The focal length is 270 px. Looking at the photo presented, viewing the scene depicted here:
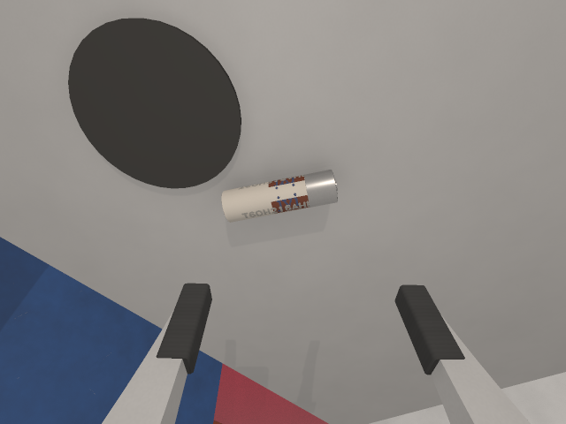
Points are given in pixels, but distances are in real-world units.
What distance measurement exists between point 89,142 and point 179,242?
0.286 feet

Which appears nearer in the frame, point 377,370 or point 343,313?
point 343,313

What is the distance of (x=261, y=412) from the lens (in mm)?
2331

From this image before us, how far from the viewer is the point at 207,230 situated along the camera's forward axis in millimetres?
203

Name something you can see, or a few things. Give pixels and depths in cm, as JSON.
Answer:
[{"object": "coaster", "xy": [155, 102], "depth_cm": 14.7}, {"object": "battery", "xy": [279, 196], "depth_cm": 16.4}]

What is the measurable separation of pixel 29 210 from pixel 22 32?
115mm

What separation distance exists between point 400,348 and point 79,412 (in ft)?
1.653

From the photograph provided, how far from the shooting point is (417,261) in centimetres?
22.6

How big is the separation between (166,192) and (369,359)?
0.286m

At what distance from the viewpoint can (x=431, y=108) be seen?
0.510ft

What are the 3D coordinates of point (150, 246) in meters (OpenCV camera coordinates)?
(-0.102, 0.027, 0.211)

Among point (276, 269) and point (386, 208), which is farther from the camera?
point (276, 269)

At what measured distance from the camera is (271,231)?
0.672ft

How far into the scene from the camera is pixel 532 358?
1.053 ft

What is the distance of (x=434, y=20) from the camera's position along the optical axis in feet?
0.433

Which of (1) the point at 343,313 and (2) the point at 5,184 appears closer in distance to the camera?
(2) the point at 5,184

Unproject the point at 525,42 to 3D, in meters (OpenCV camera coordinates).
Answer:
(0.122, -0.085, 0.138)

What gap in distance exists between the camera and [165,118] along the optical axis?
152 mm
